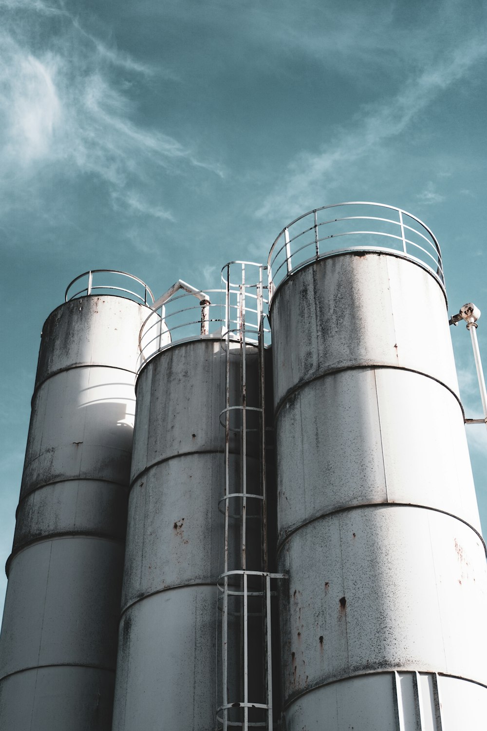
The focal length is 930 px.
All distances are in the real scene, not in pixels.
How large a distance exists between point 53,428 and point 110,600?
367cm

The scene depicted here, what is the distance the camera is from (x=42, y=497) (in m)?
17.7

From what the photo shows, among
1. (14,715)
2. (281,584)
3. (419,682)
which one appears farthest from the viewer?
(14,715)

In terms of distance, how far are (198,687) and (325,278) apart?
617cm

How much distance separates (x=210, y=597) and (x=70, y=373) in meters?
6.71

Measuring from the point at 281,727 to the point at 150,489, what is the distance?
454 centimetres

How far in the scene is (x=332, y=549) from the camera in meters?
11.9

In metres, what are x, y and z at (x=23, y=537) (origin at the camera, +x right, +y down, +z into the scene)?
(-4.16, 3.25, 17.62)

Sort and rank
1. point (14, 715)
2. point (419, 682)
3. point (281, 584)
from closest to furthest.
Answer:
point (419, 682) → point (281, 584) → point (14, 715)

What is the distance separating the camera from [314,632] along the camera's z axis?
11.6 metres

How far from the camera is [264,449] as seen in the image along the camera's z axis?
14305 millimetres

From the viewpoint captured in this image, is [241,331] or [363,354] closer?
[363,354]

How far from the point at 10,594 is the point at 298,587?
732 centimetres

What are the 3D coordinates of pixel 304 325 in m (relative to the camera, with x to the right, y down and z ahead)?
(0.91, -0.60, 13.92)

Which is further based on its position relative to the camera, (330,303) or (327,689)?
(330,303)

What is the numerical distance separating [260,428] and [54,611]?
5099 mm

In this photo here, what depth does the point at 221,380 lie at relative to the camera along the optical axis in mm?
15758

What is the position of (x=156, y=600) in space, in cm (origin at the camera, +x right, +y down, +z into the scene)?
(-131, 353, 1403)

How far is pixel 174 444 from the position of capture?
15289 millimetres

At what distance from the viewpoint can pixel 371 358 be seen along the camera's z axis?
13.0m

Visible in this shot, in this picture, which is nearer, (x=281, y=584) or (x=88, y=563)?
(x=281, y=584)

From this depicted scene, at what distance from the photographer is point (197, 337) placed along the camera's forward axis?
1631 cm

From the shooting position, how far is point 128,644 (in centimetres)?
1420
